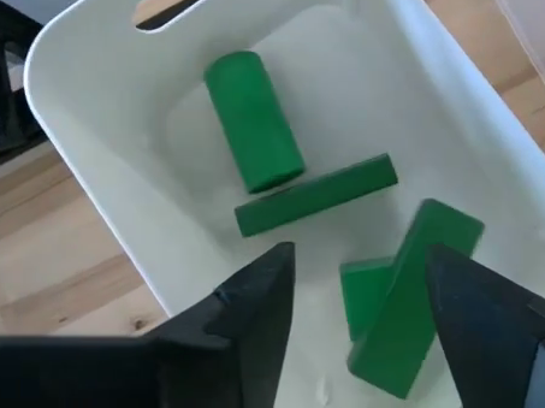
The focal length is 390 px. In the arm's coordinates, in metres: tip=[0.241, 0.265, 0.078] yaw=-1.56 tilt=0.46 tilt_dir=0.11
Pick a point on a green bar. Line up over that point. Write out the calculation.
Green bar: pixel (413, 293)
Spot straight below the gripper: (361, 251)
Offset right in the image ≈ 0.018 m
Offset up in the image ≈ -0.014 m
Image right, in the arm's axes = (cos(yaw), sin(yaw)) = (cos(-1.56), sin(-1.56)) = (0.011, -1.000)
Image up, in the arm's axes = (-sin(yaw), cos(yaw)) = (1.000, 0.011)
Move = offset right * image right + offset up * image up = 0.018 * (0.011, -1.000) + (-0.014) * (1.000, 0.011) = (-0.014, -0.018) m
New position = tip + move = (0.241, 0.265) + (-0.014, -0.018) = (0.227, 0.247) m
Distance to move = sqrt((-0.014)^2 + (-0.018)^2) = 0.023 m
Already lined up (within 0.02 m)? 0.023 >= 0.02, so no
